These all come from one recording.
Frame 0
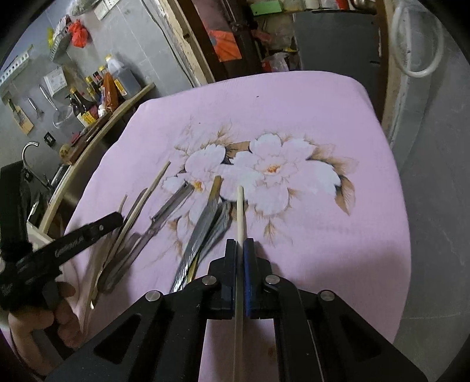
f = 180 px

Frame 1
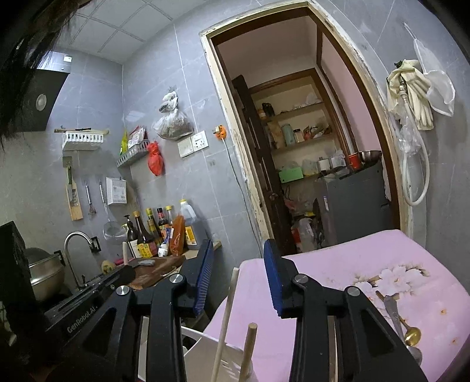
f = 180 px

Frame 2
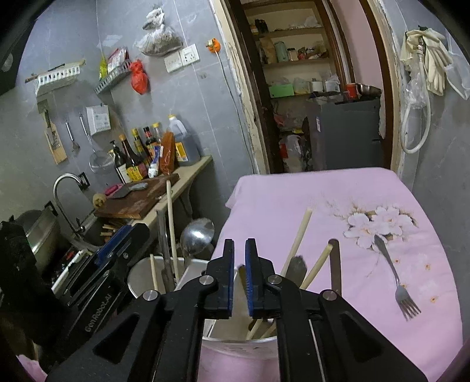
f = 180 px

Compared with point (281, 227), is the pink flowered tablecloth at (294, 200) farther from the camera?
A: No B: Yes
B: Yes
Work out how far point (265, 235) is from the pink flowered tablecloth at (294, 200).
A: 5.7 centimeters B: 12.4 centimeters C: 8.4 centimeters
B: 12.4 centimeters
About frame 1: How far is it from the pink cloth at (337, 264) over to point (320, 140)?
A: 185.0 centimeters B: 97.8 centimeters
A: 185.0 centimeters
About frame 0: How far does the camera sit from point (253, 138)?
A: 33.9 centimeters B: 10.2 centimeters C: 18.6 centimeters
C: 18.6 centimeters
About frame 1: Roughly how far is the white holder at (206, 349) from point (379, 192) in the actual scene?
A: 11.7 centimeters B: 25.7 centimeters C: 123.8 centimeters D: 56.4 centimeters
C: 123.8 centimeters
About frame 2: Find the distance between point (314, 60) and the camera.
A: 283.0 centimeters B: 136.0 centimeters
B: 136.0 centimeters
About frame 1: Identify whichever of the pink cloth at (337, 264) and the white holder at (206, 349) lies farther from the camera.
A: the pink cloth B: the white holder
A: the pink cloth
